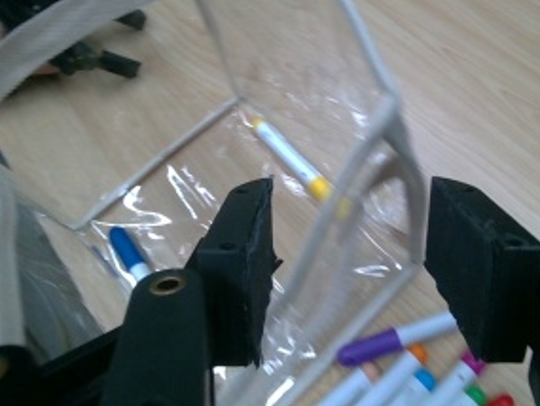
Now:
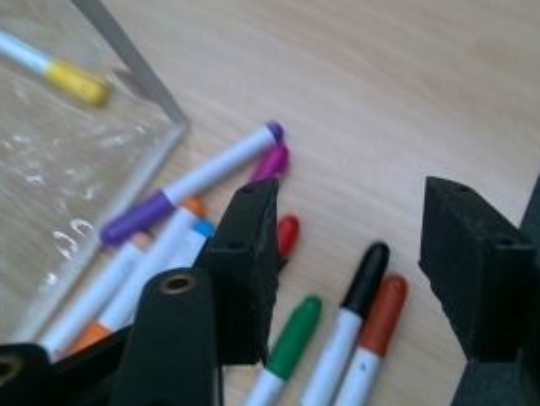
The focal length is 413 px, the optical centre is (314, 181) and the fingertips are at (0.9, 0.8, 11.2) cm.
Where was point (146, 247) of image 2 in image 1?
[374, 379]
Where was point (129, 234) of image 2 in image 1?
[361, 361]
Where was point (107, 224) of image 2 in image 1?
[343, 344]
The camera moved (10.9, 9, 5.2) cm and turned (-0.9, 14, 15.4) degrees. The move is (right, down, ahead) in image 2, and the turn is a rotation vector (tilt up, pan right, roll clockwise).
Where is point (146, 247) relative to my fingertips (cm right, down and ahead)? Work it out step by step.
In image 1: (374, 379)
Lens distortion: small
Without the rotation = (374, 379) rotated by (0.9, -14, -15.4) degrees = (322, 358)
Disparity in x = 322 - 146 = 176 px
Pixels from centre = 322 - 314 = 8 px
Depth = (focal length · move right - pixels from centre · move ahead) / disparity = (413 · 10.9 - 8 · 5.2) / 176 = (4501.7 - 41.6) / 176 = 4460.1 / 176 = 25.3 cm
Right of the camera = (x - centre x) · depth / focal length = (146 - 314) · 25.3 / 413 = -10.3 cm
Down from the camera = (y - centre y) · depth / focal length = (247 - 181) · 25.3 / 413 = 4.0 cm
Offset = (right, down, depth) - fingertips = (-10.3, 4.0, 25.3) - (0.9, 0.8, 11.2) = (-11.2, 3.2, 14.1) cm
Is that point where the fingertips would close? no
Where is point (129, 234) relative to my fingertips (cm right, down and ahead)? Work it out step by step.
In image 1: (361, 361)
Lens distortion: small
Without the rotation = (361, 361) rotated by (0.9, -14, -15.4) degrees = (305, 346)
Disparity in x = 305 - 129 = 176 px
Pixels from centre = 305 - 314 = -9 px
Depth = (focal length · move right - pixels from centre · move ahead) / disparity = (413 · 10.9 - (-9) · 5.2) / 176 = (4501.7 - (-46.8)) / 176 = 4548.5 / 176 = 25.8 cm
Right of the camera = (x - centre x) · depth / focal length = (129 - 314) · 25.8 / 413 = -11.6 cm
Down from the camera = (y - centre y) · depth / focal length = (234 - 181) · 25.8 / 413 = 3.3 cm
Offset = (right, down, depth) - fingertips = (-11.6, 3.3, 25.8) - (0.9, 0.8, 11.2) = (-12.5, 2.5, 14.6) cm
Is that point where the fingertips would close? no
